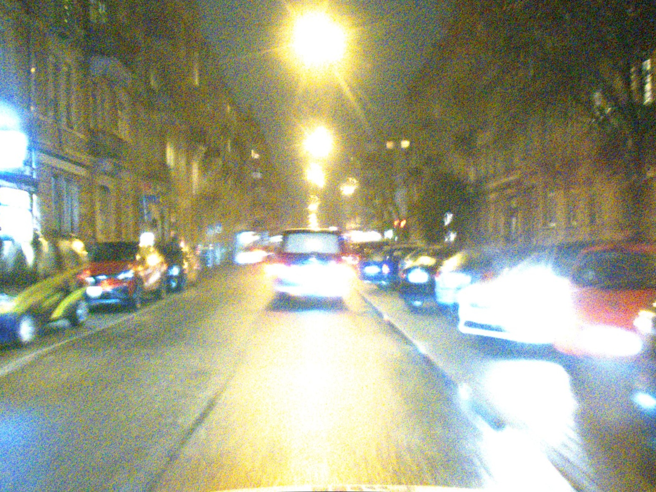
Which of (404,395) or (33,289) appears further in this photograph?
(33,289)

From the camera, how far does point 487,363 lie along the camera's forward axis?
30.5 feet

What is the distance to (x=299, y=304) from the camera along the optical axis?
16.9 metres

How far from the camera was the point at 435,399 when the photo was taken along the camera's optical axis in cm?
681

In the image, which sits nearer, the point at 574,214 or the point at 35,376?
the point at 35,376

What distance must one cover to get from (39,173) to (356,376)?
1490cm

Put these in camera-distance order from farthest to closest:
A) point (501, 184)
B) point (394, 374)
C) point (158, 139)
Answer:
point (501, 184), point (158, 139), point (394, 374)

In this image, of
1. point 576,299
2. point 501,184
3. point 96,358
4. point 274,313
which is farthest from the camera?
point 501,184

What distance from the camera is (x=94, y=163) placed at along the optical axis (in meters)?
24.5

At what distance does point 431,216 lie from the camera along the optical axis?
149ft

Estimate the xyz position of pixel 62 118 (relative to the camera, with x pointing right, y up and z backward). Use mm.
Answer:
(-8531, 3897, -21278)

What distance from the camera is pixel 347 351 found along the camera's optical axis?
9729mm

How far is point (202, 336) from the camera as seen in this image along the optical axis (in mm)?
11293

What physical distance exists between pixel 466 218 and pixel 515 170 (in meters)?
8.00

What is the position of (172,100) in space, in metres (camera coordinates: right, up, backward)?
(-8.09, 7.21, -34.40)

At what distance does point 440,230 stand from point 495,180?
5805 millimetres

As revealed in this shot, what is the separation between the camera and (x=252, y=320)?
43.8 ft

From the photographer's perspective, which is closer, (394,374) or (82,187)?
(394,374)

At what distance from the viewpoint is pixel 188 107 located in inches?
1739

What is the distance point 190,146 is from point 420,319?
112 feet

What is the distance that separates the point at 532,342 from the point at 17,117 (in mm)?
15141

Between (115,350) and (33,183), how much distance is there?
417 inches

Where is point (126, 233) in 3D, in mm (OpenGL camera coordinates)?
(-8895, 519, -29336)
